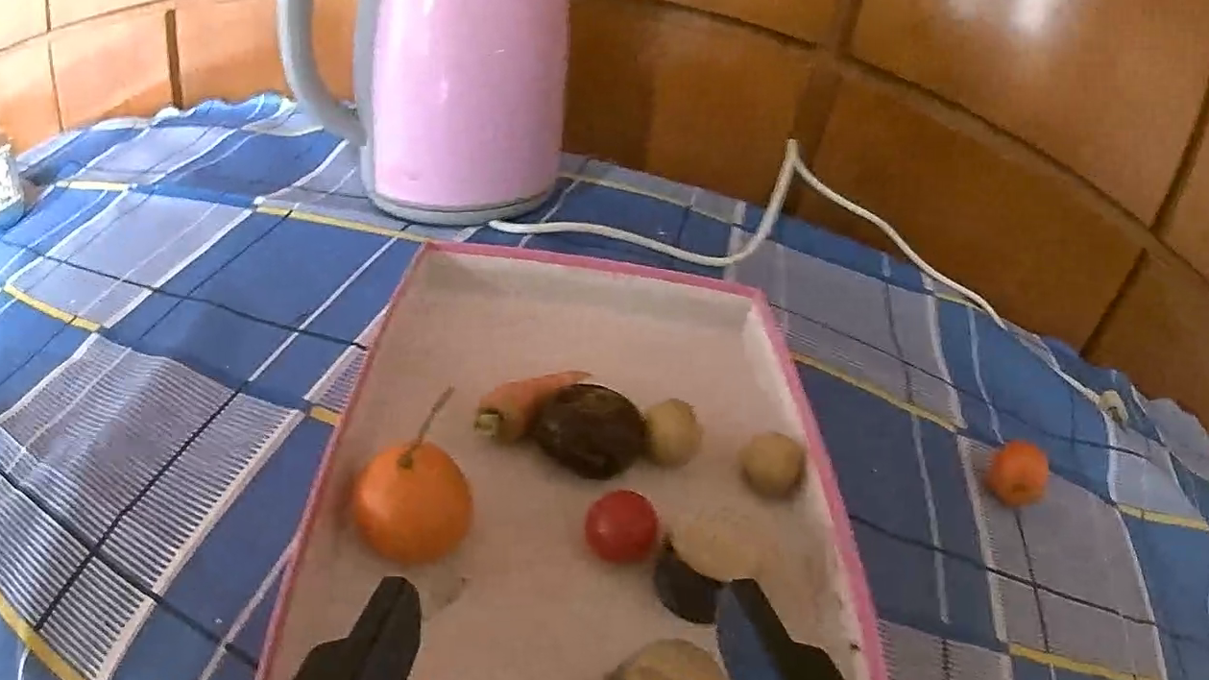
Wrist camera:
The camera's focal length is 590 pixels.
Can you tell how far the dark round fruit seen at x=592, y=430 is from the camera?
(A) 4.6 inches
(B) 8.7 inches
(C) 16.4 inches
B
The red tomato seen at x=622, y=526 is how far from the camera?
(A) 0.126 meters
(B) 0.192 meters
B
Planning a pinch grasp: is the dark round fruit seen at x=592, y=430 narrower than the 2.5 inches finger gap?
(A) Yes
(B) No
A
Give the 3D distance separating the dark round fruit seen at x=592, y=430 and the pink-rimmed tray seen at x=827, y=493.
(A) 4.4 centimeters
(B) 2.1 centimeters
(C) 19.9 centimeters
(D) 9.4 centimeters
D
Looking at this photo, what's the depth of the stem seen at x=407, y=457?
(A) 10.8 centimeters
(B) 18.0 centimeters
B
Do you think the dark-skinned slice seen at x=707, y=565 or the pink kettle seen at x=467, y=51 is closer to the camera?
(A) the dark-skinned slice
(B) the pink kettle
A
